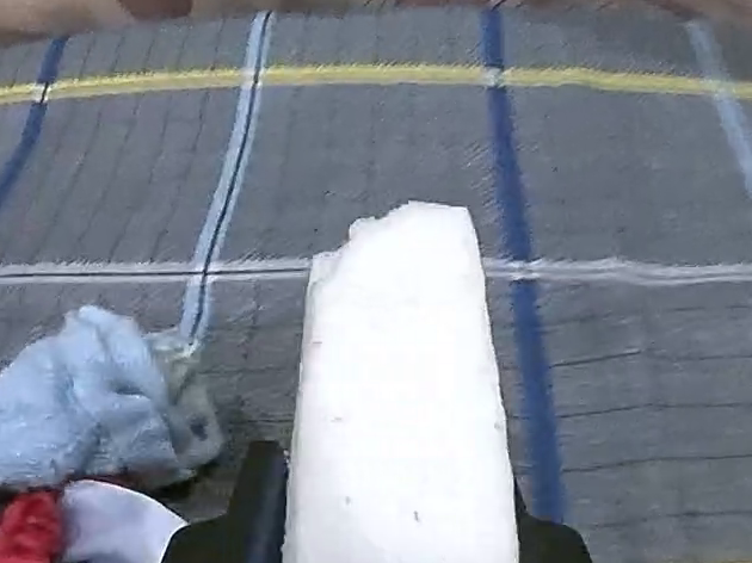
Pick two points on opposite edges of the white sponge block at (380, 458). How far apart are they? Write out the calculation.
Real span ≈ 3.0 cm
Edge pixels: (289, 454), (511, 464)
Apparent span = sqrt((511 - 289)^2 + (464 - 454)^2) = 222 px
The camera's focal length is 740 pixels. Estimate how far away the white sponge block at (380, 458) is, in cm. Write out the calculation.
Distance from the camera = focal length * real span / apparent span = 740 * 3.0 / 222 = 10.0 cm
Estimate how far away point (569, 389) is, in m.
0.200
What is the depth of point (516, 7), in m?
0.325
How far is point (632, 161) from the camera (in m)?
0.267
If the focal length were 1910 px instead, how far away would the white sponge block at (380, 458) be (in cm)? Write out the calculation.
Distance from the camera = focal length * real span / apparent span = 1910 * 3.0 / 222 = 25.8 cm
